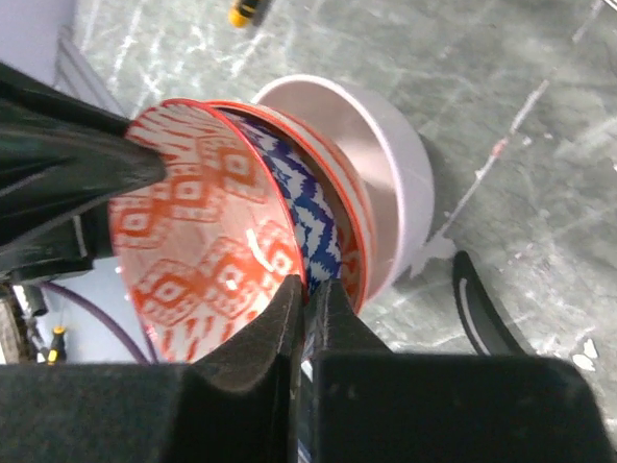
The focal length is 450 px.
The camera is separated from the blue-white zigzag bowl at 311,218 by 5 inches.
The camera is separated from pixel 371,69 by 10 inches.
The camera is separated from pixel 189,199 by 8 inches.
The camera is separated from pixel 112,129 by 7 inches.
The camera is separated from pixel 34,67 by 23 inches.
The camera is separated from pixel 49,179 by 7 inches.
